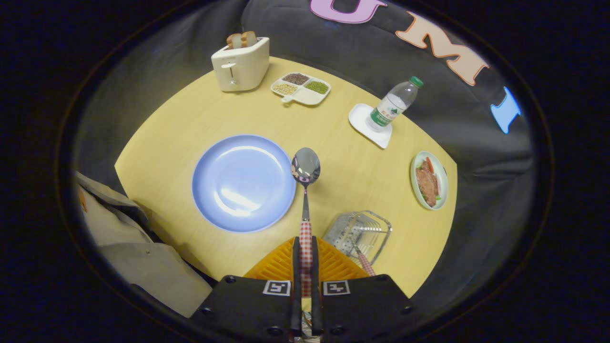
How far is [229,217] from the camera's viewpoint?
10.41 inches

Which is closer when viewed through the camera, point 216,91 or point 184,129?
point 184,129

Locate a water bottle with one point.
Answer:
[394,105]

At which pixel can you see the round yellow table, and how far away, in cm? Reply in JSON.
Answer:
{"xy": [190, 119], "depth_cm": 32.4}

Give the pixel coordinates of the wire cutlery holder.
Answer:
[358,233]

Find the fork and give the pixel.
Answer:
[364,263]

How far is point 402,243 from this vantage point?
0.309 meters

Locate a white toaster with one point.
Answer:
(240, 64)

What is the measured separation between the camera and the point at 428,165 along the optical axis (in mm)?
369

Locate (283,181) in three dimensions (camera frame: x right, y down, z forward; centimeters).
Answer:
(-4.8, 0.9, 30.3)

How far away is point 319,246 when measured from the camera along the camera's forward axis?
12.5 centimetres

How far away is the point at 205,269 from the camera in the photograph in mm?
225

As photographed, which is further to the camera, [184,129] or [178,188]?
[184,129]

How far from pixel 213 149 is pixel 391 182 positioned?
42.2 cm

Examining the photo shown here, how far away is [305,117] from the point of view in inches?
14.91

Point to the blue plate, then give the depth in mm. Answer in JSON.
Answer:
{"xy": [244, 183], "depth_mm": 294}

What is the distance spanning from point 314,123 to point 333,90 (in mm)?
193

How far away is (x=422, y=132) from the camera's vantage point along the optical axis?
1.470ft

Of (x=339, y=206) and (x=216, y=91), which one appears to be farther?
(x=216, y=91)

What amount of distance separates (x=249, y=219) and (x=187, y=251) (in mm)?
191

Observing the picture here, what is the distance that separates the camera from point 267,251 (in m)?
0.267

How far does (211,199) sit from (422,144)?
0.639 m

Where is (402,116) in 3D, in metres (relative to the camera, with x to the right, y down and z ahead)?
(0.346, -0.255, 0.452)
